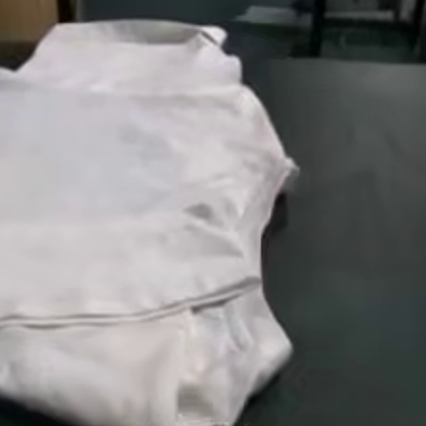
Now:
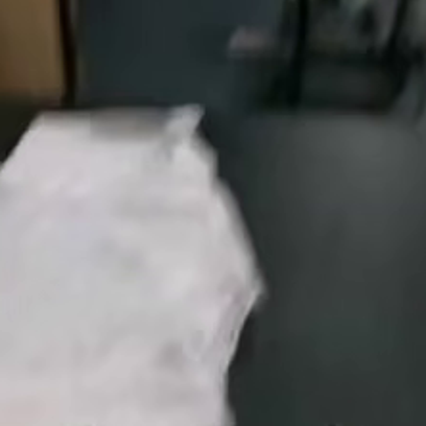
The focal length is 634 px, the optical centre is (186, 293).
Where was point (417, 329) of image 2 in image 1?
out of view
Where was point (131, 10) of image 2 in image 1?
out of view
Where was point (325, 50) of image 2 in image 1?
[346, 18]
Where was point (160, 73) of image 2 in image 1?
hidden
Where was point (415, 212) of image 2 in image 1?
out of view
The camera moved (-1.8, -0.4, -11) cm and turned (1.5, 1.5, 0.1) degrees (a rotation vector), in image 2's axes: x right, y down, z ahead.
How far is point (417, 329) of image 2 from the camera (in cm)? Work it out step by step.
Match in image 1: out of view, so can't triangulate
Depth ~ 41.4 cm
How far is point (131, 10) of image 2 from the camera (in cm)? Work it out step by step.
Match in image 1: out of view, so can't triangulate
Depth ~ 411.7 cm
